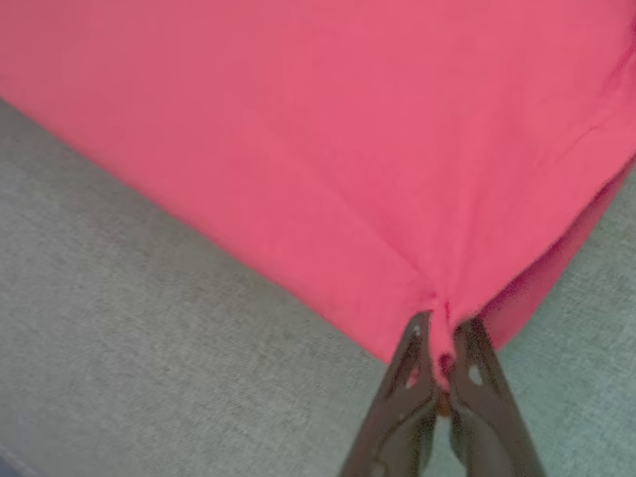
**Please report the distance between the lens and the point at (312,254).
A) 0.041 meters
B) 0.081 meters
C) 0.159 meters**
C

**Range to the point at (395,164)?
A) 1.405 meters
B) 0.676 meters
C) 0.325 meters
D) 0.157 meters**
D

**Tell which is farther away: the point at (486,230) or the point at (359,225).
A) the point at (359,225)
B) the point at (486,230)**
A

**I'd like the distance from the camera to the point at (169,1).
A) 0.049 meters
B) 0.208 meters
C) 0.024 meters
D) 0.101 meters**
B

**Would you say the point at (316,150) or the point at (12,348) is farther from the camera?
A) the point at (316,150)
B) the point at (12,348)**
B

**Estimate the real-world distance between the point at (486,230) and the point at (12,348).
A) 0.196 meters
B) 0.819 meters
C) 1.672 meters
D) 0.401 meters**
A

